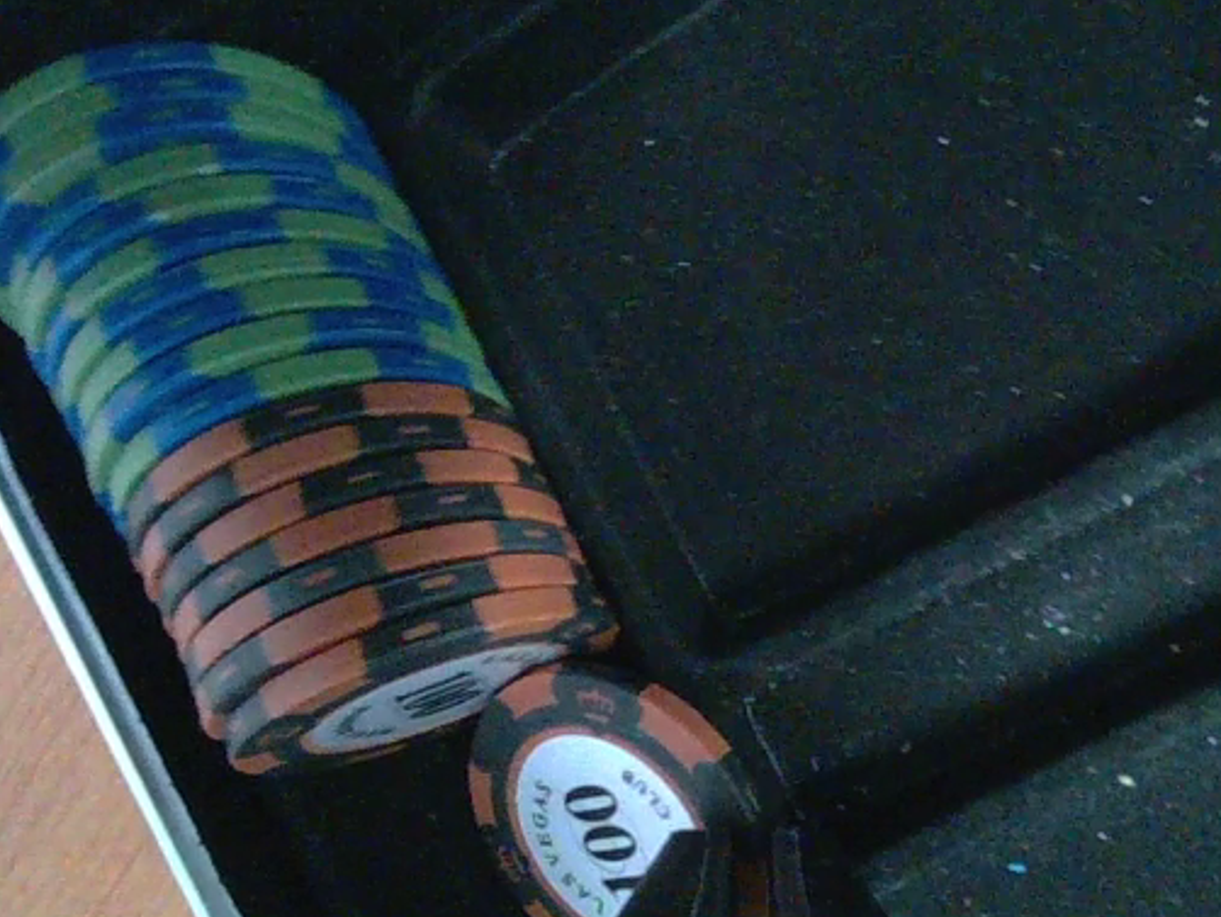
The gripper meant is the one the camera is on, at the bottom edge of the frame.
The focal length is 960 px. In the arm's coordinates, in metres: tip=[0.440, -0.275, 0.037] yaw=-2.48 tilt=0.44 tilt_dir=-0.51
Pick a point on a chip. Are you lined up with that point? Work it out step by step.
Chip: at (592, 764)
Where the gripper would land: (754, 887)
Offset right in the image ≈ -0.018 m
Offset up in the image ≈ 0.011 m
Image right, in the arm's axes = (cos(yaw), sin(yaw)) = (cos(-2.48), sin(-2.48)) = (-0.789, -0.614)
Image up, in the arm's axes = (-sin(yaw), cos(yaw)) = (0.614, -0.789)
Move = offset right × image right + offset up × image up = -0.018 × (-0.789, -0.614) + 0.011 × (0.614, -0.789) = (0.021, 0.002) m
Target = tip + move = (0.440, -0.275) + (0.021, 0.002) = (0.461, -0.273) m
Distance to move = √(0.021² + 0.002²) = 0.021 m
Lined up (within 0.02 m)? 0.021 ≥ 0.02, so no
